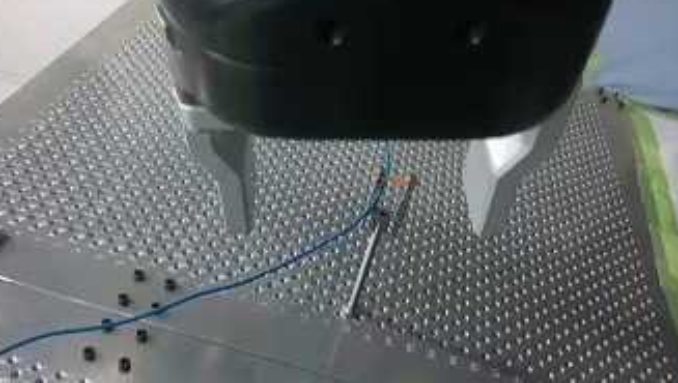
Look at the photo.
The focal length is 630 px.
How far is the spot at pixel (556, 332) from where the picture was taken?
~24.9 inches
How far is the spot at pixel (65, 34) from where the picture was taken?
~68.6 inches
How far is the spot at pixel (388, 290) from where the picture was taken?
~24.7 inches
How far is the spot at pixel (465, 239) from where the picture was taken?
~28.0 inches
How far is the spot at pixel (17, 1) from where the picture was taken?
~67.2 inches
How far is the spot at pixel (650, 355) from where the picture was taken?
~25.0 inches
